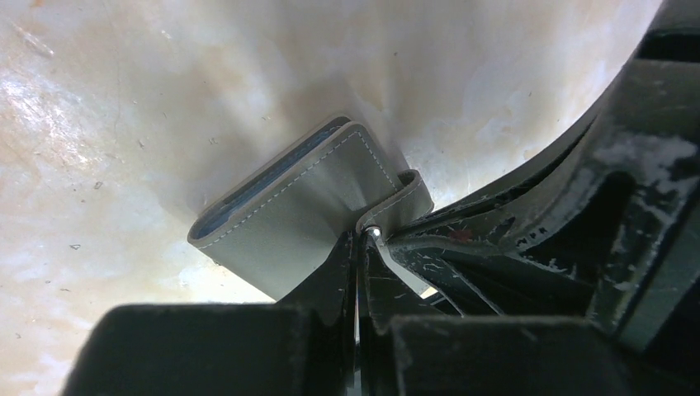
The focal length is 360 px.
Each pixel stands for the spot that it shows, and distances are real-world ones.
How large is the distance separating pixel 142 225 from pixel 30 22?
7.0 centimetres

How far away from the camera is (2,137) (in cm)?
10.5

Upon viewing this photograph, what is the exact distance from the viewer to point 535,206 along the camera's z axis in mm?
74

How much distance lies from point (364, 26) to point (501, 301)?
0.10 m

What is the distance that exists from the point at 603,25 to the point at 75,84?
0.20 metres

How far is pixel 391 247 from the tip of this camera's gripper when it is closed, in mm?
15

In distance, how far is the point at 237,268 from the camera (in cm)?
14.1

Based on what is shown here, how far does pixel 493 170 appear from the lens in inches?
7.01

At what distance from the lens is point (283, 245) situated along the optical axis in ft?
0.47

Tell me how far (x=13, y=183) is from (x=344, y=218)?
0.11m

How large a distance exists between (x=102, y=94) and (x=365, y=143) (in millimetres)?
84

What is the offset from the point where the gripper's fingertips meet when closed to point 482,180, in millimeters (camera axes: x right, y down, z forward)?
(64, -28, 30)

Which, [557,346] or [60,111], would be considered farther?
[60,111]

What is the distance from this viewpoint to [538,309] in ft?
0.34

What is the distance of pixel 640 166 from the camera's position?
0.04 meters

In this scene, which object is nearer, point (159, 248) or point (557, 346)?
point (557, 346)

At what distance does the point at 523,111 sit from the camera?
163 mm

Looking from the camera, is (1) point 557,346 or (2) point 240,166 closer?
(1) point 557,346

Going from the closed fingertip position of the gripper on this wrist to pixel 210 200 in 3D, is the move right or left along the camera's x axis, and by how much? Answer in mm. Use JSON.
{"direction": "left", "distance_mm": 57}

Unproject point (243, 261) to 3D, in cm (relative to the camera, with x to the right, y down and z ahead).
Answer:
(-4.4, 2.5, 13.9)

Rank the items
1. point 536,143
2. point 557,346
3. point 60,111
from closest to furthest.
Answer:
point 557,346 < point 60,111 < point 536,143

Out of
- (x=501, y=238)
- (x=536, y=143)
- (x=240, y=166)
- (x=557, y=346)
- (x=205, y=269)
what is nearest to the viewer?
(x=557, y=346)

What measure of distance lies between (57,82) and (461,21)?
0.13 meters

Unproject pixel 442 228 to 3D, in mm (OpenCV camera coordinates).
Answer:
(29, 10, 118)

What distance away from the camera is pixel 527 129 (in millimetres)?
169

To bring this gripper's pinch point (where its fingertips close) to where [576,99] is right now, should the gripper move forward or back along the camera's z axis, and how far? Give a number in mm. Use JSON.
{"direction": "forward", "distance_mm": 20}

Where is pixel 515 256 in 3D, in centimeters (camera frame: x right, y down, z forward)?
(3.5, 1.3, 7.9)
